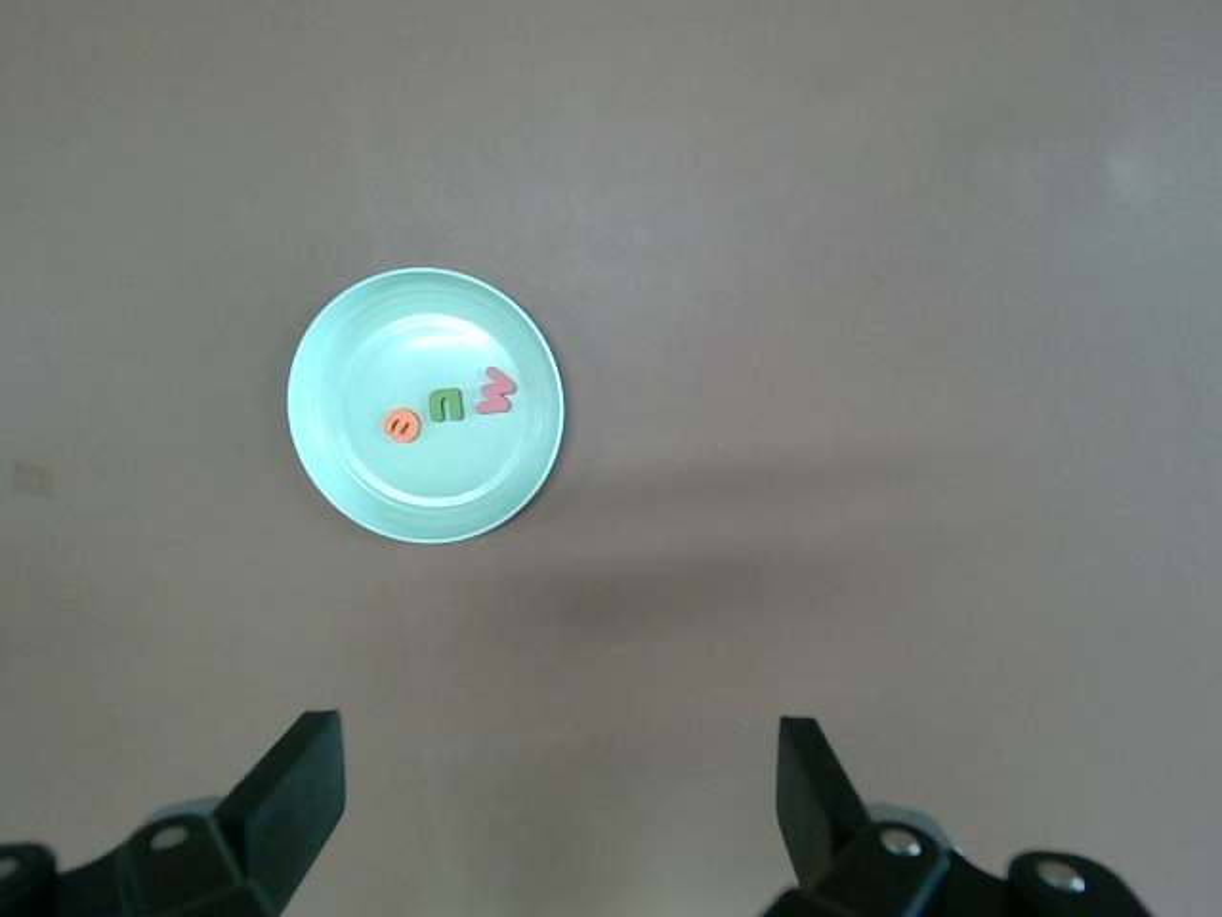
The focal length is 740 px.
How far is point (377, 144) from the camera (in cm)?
52.6
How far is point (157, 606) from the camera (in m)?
0.579
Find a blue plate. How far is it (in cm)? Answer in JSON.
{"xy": [426, 396], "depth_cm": 55.0}
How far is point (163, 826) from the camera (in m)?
0.107
